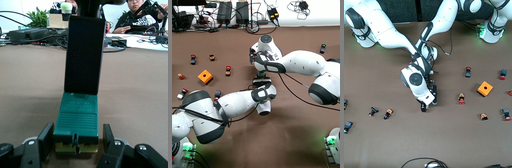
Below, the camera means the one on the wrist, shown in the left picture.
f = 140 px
Quick one: depth of the load switch @ (x=77, y=117)?
A: 14.1 centimetres B: 7.1 centimetres
Answer:
A
Distance between the point at (x=164, y=59) and the load switch @ (x=77, y=117) please
A: 137.3 centimetres B: 45.6 centimetres C: 26.3 centimetres D: 79.1 centimetres
Answer:
B
How far away does the point at (x=74, y=146) sit from the point where this was shot?
A: 13.6 centimetres B: 24.0 centimetres
Answer:
A
